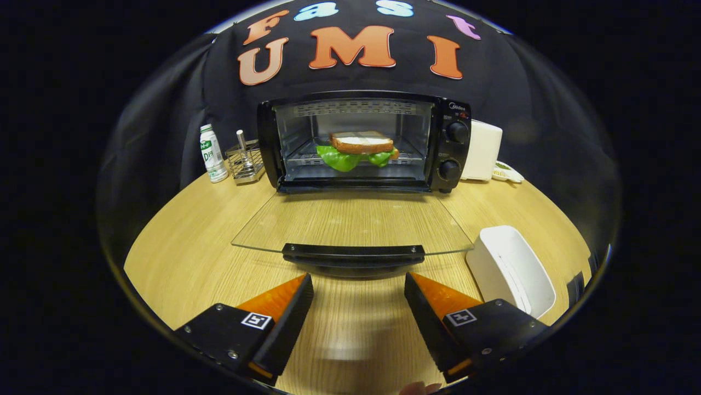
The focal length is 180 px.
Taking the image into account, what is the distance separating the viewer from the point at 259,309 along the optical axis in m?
0.08

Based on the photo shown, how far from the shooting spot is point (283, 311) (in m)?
0.08

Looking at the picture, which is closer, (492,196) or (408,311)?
(408,311)

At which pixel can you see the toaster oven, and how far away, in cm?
[364, 142], 24.1 cm

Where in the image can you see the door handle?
(353, 253)

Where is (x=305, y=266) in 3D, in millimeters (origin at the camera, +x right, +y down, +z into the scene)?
(-57, 80, 188)

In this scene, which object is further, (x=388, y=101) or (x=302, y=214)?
(x=302, y=214)

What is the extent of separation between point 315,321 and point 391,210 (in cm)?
19.9

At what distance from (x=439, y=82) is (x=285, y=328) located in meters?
0.86

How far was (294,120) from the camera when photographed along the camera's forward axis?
0.922 ft

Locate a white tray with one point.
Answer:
(512, 269)

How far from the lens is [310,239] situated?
0.729ft

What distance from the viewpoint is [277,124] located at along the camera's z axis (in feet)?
0.74

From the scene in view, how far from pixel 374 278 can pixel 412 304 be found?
2.52 inches

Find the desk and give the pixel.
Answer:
(181, 258)

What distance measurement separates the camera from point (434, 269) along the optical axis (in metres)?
0.18

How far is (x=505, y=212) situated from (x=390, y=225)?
0.23 meters

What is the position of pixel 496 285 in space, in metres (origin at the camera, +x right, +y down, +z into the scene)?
(0.134, 0.087, 0.113)

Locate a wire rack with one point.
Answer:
(245, 163)

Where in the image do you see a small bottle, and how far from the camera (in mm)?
[212,153], 334 mm

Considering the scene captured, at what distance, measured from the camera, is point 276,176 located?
0.26 metres

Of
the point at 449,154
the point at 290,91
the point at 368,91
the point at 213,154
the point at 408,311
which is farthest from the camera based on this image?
the point at 290,91

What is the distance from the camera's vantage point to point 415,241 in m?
0.21
